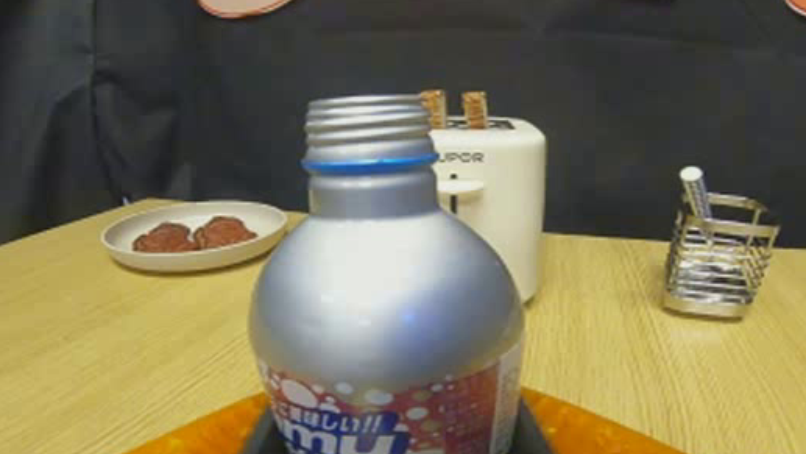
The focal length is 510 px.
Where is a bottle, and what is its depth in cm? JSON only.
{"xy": [387, 342], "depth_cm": 9.6}
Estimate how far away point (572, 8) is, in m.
0.613
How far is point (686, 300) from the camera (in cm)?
35.1
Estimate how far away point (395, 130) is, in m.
0.104
